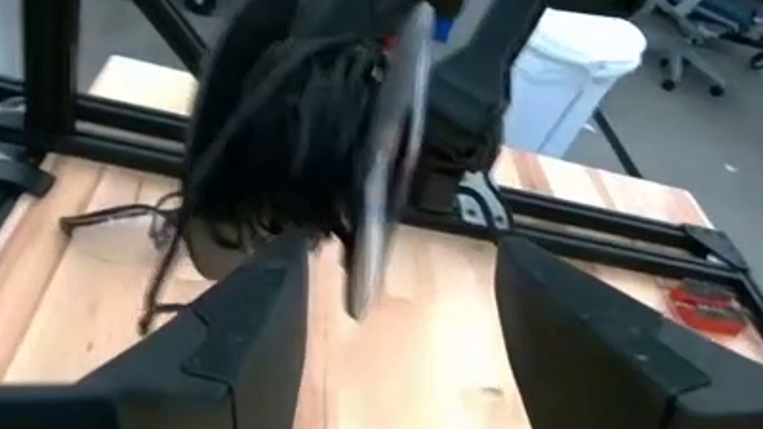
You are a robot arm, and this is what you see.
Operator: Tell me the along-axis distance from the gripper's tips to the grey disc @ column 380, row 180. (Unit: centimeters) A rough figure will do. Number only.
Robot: 2
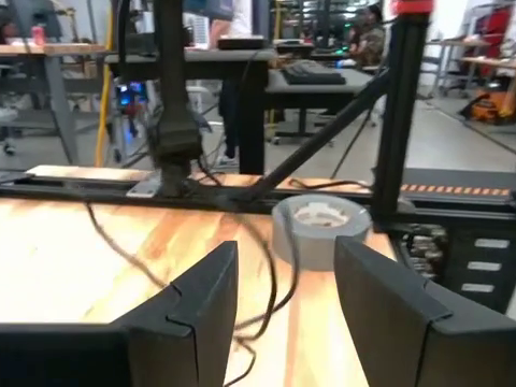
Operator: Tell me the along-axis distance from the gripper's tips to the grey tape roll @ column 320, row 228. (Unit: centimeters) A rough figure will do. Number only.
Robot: 32
